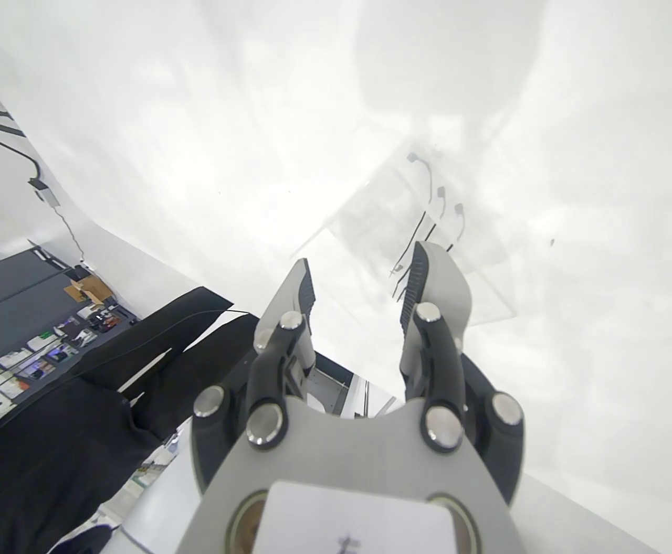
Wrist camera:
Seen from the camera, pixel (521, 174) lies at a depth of 4in.
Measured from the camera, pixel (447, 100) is 4in away.
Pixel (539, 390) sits 8in from the camera.
